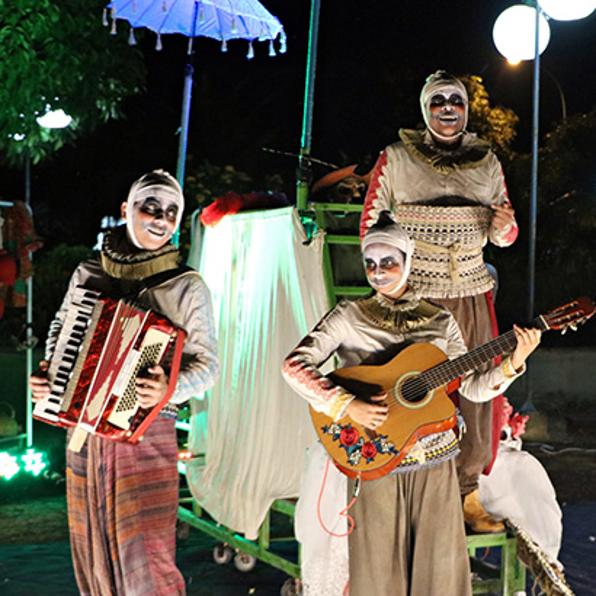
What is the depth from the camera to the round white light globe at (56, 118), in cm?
978.1
